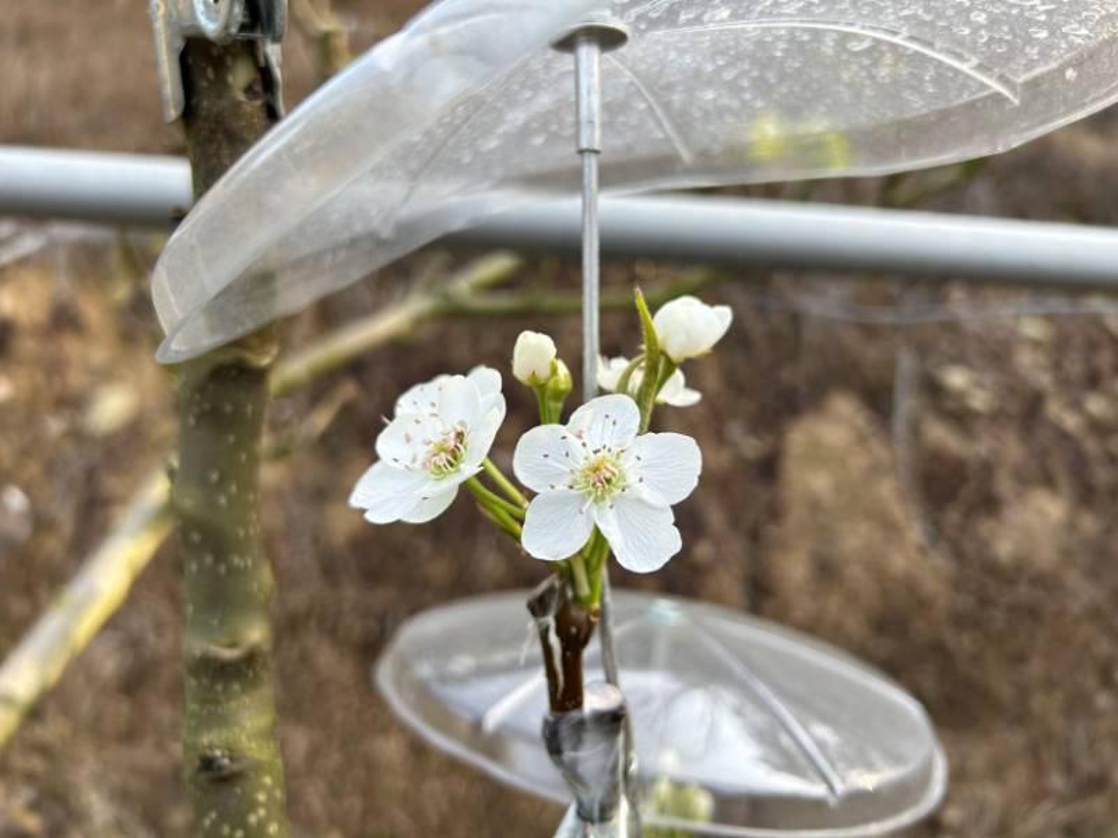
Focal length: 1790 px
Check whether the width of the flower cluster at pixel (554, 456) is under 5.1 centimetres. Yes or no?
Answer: No.
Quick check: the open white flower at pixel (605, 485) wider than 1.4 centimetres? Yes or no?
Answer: Yes.
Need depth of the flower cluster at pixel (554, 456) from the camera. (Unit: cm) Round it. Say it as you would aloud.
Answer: Thirty-three centimetres.
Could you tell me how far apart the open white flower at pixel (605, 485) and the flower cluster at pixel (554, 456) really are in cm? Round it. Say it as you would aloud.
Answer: One centimetre.
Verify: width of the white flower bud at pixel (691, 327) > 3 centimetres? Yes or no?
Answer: No.
